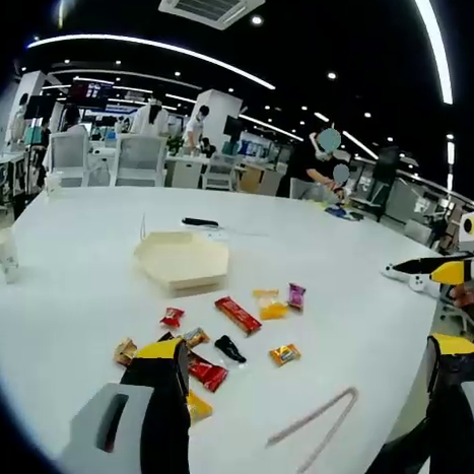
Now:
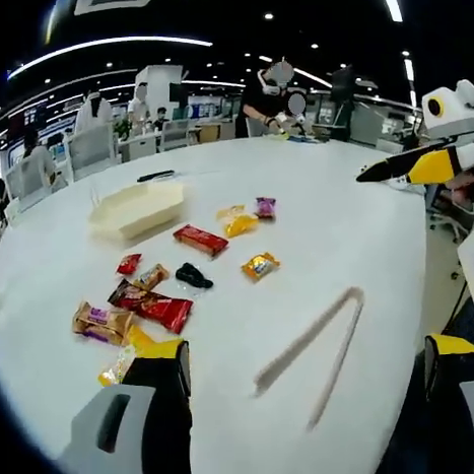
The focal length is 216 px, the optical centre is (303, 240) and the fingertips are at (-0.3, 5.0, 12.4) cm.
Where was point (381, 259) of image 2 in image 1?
[380, 364]
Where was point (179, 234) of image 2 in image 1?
[219, 304]
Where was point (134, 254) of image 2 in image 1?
[178, 309]
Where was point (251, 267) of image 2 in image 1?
[278, 354]
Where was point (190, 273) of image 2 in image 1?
[228, 346]
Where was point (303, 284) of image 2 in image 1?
[315, 376]
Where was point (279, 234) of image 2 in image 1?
[304, 326]
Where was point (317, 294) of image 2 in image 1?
[323, 386]
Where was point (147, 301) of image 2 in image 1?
[191, 361]
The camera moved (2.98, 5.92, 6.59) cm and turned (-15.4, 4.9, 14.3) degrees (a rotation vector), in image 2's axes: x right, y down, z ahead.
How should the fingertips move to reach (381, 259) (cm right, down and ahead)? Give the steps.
Match in image 1: (380, 364)
Lens distortion: too large to triangulate
Depth: about 29.1 cm
Right of the camera: about 11.0 cm
Down from the camera: about 2.6 cm
Offset = (right, down, depth) - fingertips = (11.0, 2.6, 29.1) - (-0.3, 5.0, 12.4) = (11.3, -2.4, 16.7) cm
Between the fingers? no
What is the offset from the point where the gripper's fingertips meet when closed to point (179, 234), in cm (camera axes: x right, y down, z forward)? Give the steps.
Match in image 1: (219, 304)
Lens distortion: too large to triangulate
Depth: about 26.4 cm
Right of the camera: about -17.3 cm
Down from the camera: about -0.8 cm
Offset = (right, down, depth) - fingertips = (-17.3, -0.8, 26.4) - (-0.3, 5.0, 12.4) = (-17.0, -5.8, 14.0) cm
Between the fingers? no
